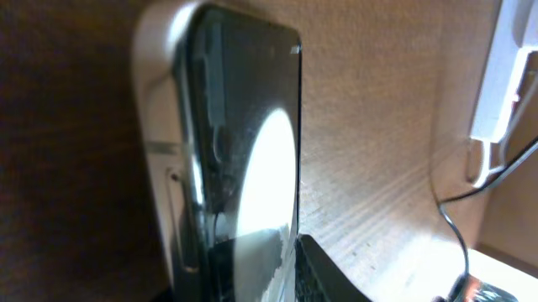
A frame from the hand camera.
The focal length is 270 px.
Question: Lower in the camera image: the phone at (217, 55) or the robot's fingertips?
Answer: The robot's fingertips

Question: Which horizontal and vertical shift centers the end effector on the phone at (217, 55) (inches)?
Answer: Left by 0.4 inches; up by 2.5 inches

